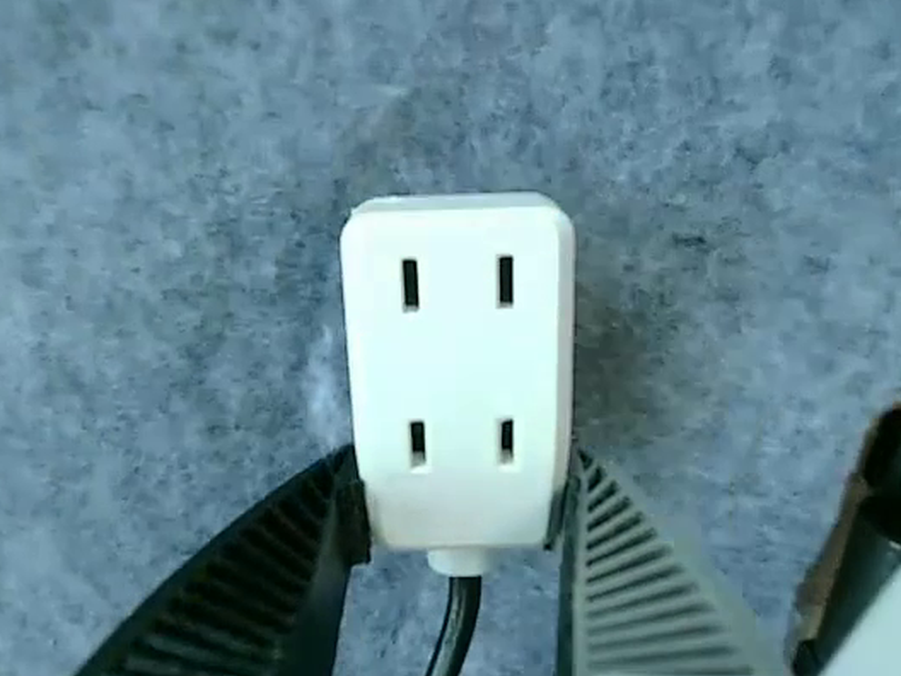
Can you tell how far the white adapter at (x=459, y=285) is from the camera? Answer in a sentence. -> The camera is separated from the white adapter at (x=459, y=285) by 10.5 centimetres.
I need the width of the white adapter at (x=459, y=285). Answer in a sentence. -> Width-wise, the white adapter at (x=459, y=285) comes in at 3.2 centimetres.
